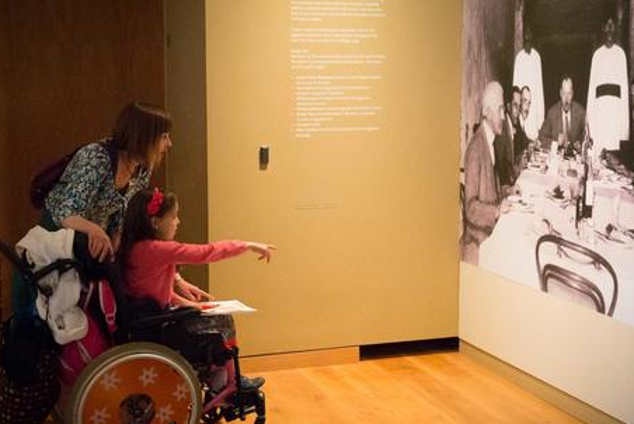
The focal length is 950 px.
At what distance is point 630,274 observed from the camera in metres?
3.93

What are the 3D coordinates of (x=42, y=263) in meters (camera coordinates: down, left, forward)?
(0.20, 1.05, 3.64)

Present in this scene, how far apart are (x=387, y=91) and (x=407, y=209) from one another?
2.18ft

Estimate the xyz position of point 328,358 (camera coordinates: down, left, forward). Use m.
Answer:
(0.81, -0.07, 5.27)

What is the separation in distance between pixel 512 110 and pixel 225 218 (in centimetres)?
159

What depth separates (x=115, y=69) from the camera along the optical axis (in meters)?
5.55

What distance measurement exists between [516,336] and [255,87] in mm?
1861

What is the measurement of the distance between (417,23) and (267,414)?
7.40 ft

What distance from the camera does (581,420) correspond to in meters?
4.36

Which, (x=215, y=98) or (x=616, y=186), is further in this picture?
(x=215, y=98)

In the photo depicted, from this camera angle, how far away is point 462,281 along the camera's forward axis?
541 cm

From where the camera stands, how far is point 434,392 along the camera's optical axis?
4785 mm

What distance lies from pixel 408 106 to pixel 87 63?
187 cm

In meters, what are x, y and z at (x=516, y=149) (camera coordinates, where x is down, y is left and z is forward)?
(-0.32, -1.01, 4.78)

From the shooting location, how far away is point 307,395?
476 cm

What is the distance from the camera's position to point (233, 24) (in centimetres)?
487

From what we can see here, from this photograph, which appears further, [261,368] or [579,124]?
[261,368]

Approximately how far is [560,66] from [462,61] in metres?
1.02

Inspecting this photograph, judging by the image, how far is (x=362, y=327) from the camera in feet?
17.4

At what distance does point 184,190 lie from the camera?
5244 mm
